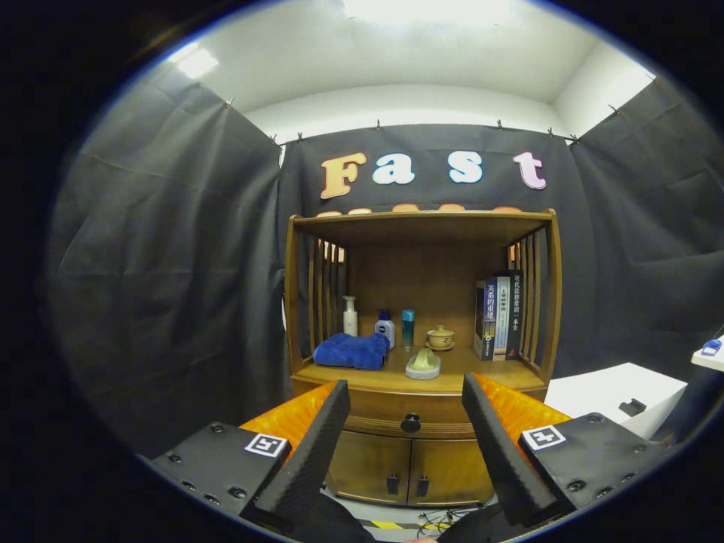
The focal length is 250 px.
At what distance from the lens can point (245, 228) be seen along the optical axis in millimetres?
1262

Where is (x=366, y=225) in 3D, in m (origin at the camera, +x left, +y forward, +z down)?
(-0.008, 0.574, -0.123)

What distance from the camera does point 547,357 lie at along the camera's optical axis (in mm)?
368

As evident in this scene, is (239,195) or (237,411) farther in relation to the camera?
(239,195)

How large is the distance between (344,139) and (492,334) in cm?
172.5

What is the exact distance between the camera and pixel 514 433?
6.4 centimetres

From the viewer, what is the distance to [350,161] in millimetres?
1511

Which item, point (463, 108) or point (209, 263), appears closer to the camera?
point (209, 263)

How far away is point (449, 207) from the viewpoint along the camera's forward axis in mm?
1261

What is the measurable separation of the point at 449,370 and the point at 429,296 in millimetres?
335

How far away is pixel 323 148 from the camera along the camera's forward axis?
160.7 centimetres

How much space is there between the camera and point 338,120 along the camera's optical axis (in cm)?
166.7

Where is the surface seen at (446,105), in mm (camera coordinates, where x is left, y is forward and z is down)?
(-585, 1447, -1542)

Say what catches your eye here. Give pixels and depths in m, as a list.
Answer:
- small lidded ceramic pot (440, 336): 0.699 m
- crumpled blue cloth (353, 352): 0.564 m
- slim teal cylinder (408, 327): 0.742 m
- slipper (423, 366): 0.495 m
- white pump bottle (350, 316): 0.791 m
- shallow wooden drawer (409, 422): 0.394 m

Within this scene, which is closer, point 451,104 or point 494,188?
point 494,188

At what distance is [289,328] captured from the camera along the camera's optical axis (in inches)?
20.59

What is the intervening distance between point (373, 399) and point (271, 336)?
0.995 m
